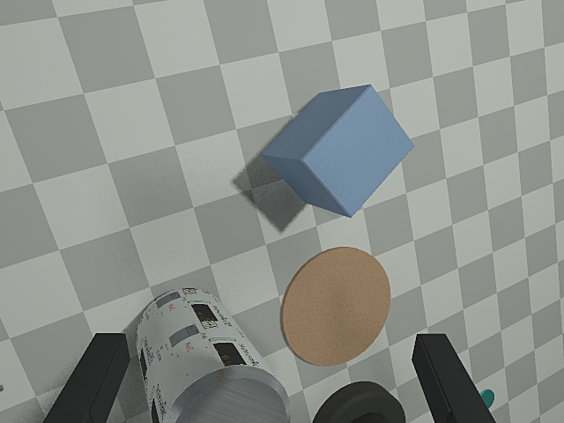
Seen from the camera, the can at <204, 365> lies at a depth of 21 centimeters.
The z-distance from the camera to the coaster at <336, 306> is 36 centimeters.
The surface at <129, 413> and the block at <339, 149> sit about 24 centimeters from each other.
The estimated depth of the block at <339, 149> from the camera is 27 centimeters.
